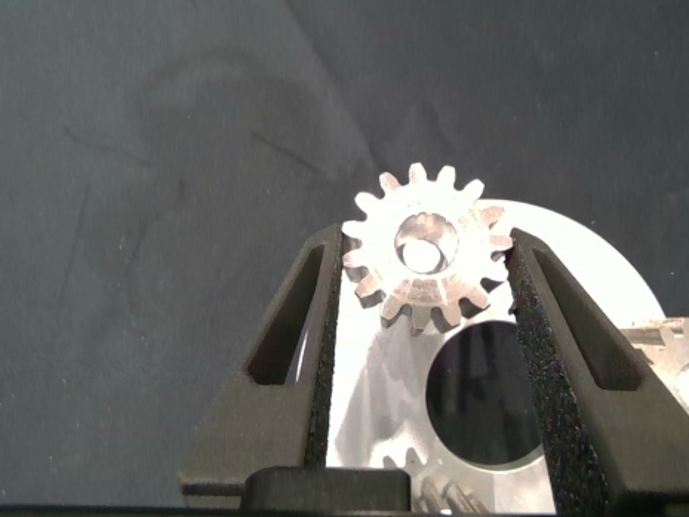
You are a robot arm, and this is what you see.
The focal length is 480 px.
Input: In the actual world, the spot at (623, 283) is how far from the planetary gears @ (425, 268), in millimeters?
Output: 100 mm
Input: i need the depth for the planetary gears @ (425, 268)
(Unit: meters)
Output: 0.120 m
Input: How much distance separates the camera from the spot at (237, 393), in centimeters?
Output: 7.5 cm
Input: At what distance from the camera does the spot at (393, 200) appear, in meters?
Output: 0.113 m
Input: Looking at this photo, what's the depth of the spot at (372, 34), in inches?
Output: 7.6 in
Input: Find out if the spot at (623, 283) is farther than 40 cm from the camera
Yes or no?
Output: No
